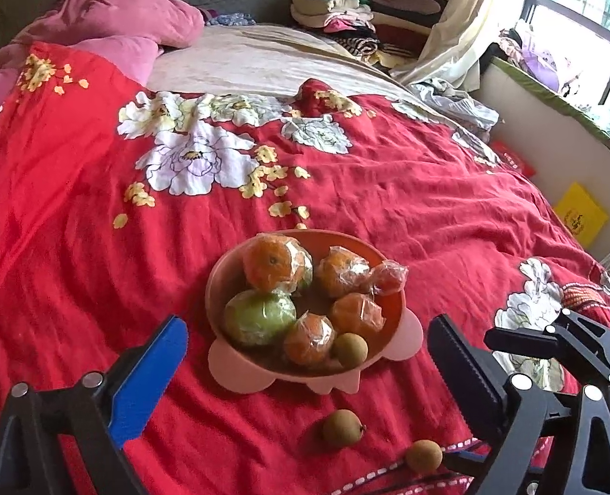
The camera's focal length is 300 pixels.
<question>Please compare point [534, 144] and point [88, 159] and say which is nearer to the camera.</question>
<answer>Point [88, 159].</answer>
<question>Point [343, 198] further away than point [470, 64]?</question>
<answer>No.</answer>
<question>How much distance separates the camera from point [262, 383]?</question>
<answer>0.176 m.</answer>
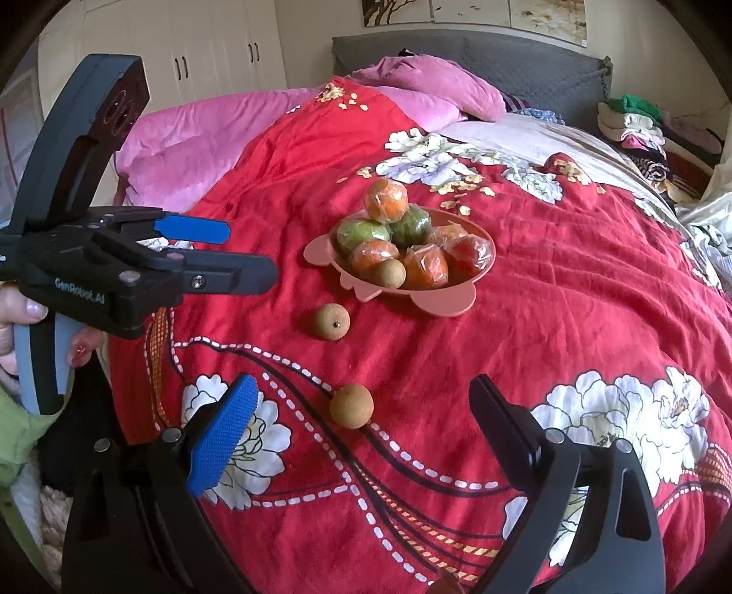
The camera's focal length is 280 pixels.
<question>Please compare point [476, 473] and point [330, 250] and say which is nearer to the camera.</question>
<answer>Point [476, 473].</answer>
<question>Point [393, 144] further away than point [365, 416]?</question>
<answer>Yes.</answer>
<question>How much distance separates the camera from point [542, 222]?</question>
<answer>0.260 m.</answer>
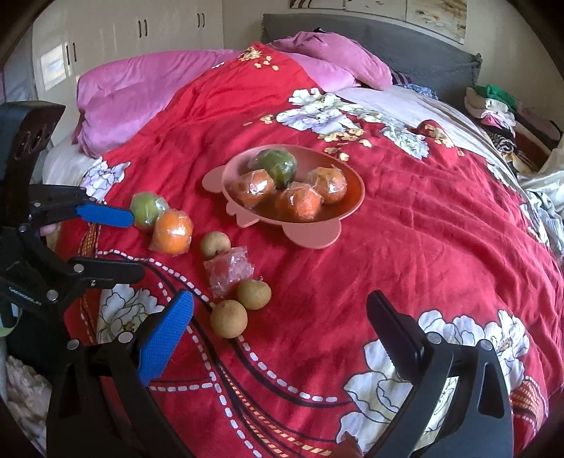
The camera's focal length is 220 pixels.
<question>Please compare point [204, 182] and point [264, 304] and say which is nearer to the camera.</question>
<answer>Point [264, 304].</answer>
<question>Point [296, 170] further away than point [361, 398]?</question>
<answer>Yes.</answer>
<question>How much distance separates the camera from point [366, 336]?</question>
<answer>0.124 m.</answer>
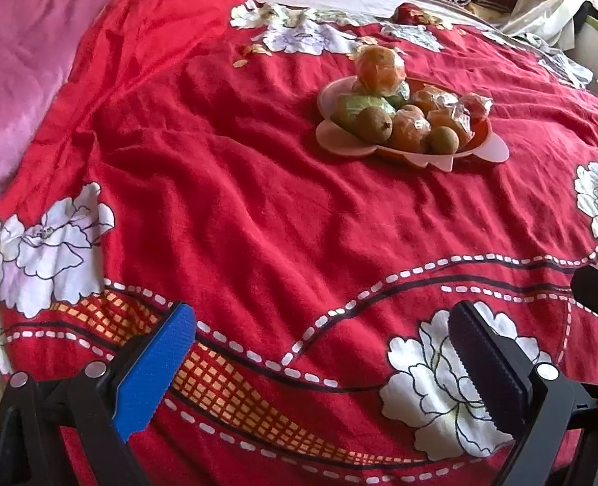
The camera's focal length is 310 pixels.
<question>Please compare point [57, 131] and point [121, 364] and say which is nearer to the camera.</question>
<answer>Point [121, 364].</answer>
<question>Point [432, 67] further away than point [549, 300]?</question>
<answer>Yes.</answer>
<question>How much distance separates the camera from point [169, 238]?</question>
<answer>0.163 m.</answer>
